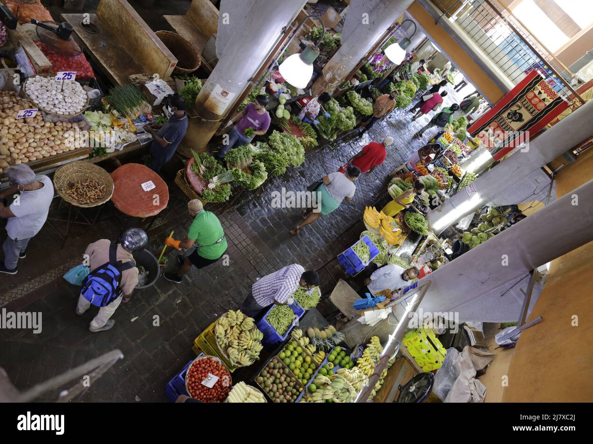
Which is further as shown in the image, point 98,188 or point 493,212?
point 493,212

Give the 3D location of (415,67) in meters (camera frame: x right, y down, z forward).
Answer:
(6.23, -8.11, 19.82)

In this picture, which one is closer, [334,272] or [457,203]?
[334,272]

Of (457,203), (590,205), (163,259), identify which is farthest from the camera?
(457,203)

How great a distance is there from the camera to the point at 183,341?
6296mm

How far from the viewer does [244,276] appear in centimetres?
768

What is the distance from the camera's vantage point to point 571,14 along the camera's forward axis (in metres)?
19.3

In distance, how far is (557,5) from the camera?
19.6m

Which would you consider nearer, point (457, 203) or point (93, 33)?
point (93, 33)

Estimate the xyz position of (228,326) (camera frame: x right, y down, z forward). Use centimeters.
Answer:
(-108, 166, 601)

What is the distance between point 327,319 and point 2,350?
5471mm

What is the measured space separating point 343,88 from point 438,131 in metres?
6.46

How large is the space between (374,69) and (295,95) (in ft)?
16.0

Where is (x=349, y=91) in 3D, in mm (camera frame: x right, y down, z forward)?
(1811, -4494, 13048)

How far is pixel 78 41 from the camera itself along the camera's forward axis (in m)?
8.19

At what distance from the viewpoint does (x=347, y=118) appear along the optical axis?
12173 millimetres

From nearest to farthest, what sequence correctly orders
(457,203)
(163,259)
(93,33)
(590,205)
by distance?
(590,205), (163,259), (93,33), (457,203)

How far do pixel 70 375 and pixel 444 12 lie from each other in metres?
13.5

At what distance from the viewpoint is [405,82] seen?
1658 cm

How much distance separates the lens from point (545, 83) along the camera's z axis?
9637 mm

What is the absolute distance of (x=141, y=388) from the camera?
18.2ft

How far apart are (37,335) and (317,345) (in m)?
4.30

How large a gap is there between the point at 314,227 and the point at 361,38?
256 inches
